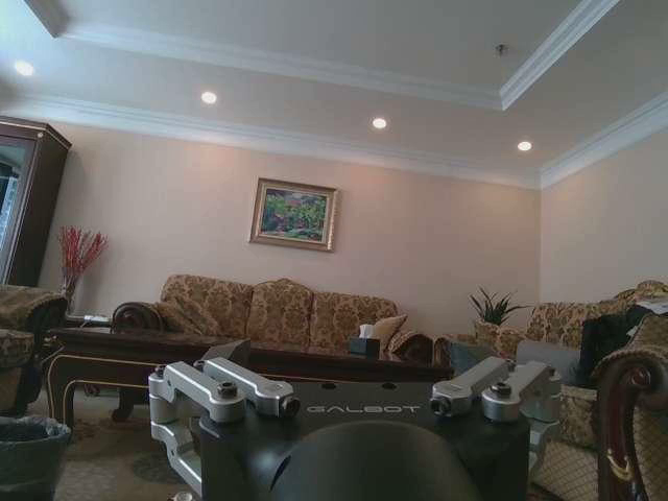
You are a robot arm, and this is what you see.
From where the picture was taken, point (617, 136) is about 3.32 m away.
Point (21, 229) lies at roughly 3.21 m from the camera.
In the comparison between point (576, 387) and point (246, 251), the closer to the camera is point (576, 387).
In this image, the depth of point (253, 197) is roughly 3.88 m.
